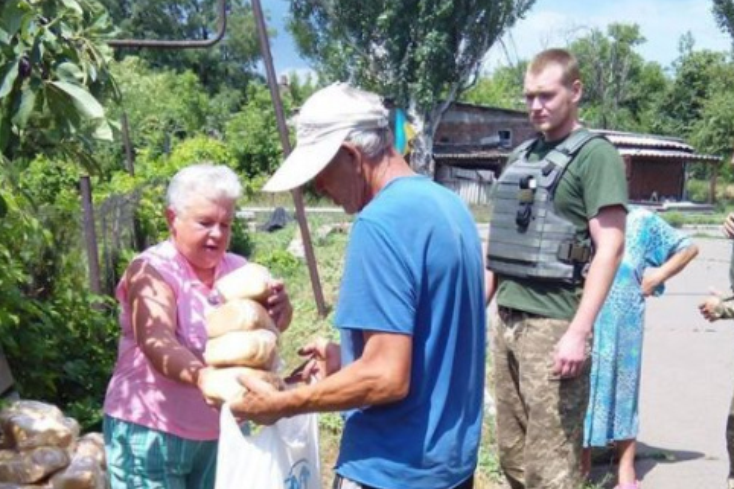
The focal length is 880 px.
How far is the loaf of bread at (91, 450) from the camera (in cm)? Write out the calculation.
Opposite edges: (100, 433), (101, 467)
Actual size ≈ 16.4 cm
Size in the image = sqrt((101 - 100)^2 + (467 - 433)^2) = 34 px
Distance = focal length * actual size / size in the image = 880 * 16.4 / 34 = 424.5 cm
